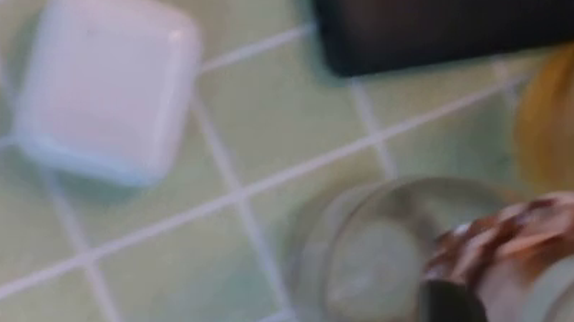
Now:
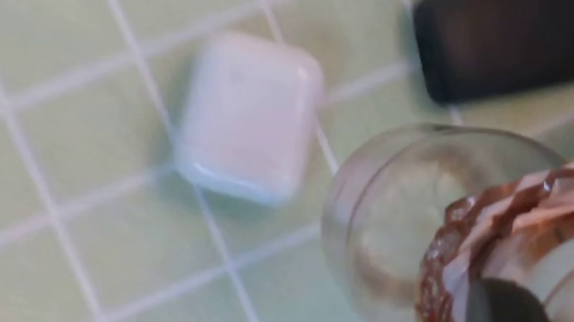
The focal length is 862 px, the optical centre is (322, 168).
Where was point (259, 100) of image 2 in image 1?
[124, 62]
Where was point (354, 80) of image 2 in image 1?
[239, 45]
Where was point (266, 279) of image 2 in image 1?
[130, 277]
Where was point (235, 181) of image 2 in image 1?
[92, 158]
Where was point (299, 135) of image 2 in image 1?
[172, 105]
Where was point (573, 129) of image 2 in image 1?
[484, 109]
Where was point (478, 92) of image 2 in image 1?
[382, 63]
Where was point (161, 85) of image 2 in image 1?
[2, 39]
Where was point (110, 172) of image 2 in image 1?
out of view
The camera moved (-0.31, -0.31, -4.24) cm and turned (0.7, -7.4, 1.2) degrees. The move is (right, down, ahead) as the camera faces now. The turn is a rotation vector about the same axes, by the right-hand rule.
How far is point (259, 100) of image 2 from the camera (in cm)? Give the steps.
Match in image 1: (124, 62)
Lens distortion: small
Without the rotation = (124, 62) rotated by (-0.7, 7.4, -1.2) degrees = (237, 78)
Disparity in x = 237 - 259 = -22 px
Pixels from centre = 237 - 322 = -85 px
Depth = (focal length * move right - pixels from centre * move ahead) / disparity = (862 * (-0.31) - (-85) * (-4.24)) / (-22) = (-267.22 - 360.4) / (-22) = -627.62 / (-22) = 28.5 cm
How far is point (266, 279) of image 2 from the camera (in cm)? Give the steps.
Match in image 1: (130, 277)
Lens distortion: small
Without the rotation = (130, 277) rotated by (-0.7, 7.4, -1.2) degrees = (246, 288)
Disparity in x = 246 - 266 = -20 px
Pixels from centre = 246 - 322 = -76 px
Depth = (focal length * move right - pixels from centre * move ahead) / disparity = (862 * (-0.31) - (-76) * (-4.24)) / (-20) = (-267.22 - 322.24) / (-20) = -589.46 / (-20) = 29.5 cm
